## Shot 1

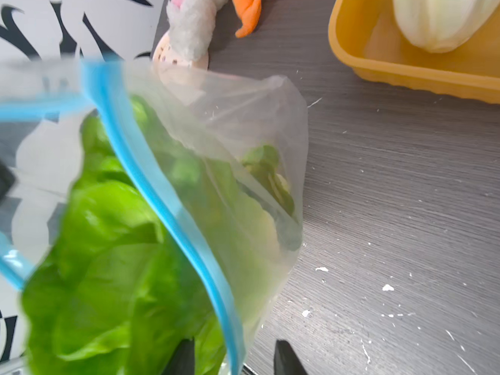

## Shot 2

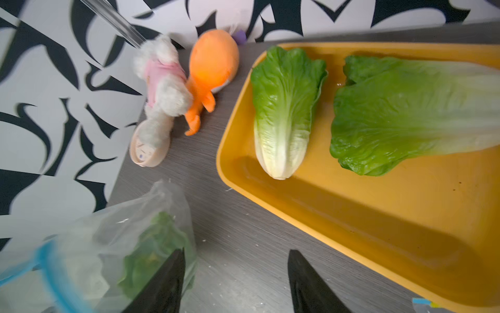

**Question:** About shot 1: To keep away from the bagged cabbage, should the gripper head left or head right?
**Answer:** Left

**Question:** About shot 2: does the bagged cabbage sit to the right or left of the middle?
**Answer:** Right

